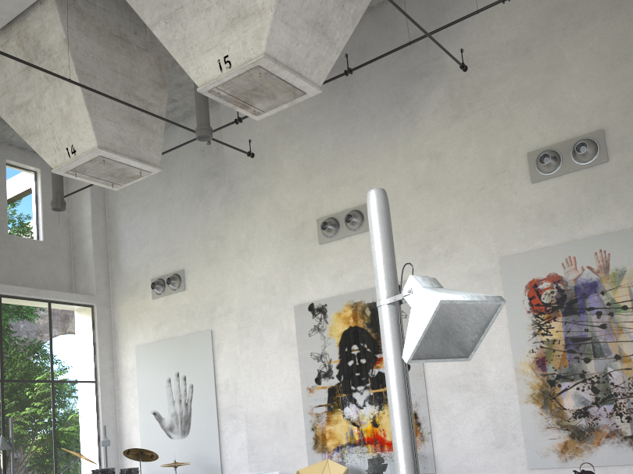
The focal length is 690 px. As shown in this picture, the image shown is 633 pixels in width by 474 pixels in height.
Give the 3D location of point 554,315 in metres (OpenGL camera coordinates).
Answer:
(3.27, -1.08, -9.52)

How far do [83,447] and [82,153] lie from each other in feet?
88.7

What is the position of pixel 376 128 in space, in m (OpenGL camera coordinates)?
(0.98, 1.77, -11.81)

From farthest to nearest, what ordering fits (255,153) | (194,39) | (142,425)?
(142,425), (255,153), (194,39)

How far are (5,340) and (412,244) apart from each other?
27379 mm

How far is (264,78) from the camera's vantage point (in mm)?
8731

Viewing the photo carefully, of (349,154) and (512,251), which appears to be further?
(349,154)

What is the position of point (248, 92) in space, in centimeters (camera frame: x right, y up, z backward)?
(-86, 181, -901)

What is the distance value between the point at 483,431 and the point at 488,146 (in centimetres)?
421

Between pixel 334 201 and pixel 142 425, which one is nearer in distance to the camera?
pixel 334 201

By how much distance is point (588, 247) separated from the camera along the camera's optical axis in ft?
31.0

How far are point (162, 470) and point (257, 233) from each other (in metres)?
5.48

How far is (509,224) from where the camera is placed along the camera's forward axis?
1017 centimetres

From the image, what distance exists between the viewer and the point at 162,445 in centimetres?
1402

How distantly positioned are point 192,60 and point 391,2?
2498mm

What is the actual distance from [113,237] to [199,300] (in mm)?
3310

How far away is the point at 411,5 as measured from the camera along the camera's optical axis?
38.9ft

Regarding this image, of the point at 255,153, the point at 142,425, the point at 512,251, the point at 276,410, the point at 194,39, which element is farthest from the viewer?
the point at 142,425

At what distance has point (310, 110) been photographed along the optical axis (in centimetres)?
1270

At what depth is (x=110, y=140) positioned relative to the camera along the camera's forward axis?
10039mm

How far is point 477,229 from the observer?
1043 centimetres

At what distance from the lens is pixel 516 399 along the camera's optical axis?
31.5 feet

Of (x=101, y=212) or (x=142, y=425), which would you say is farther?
(x=101, y=212)
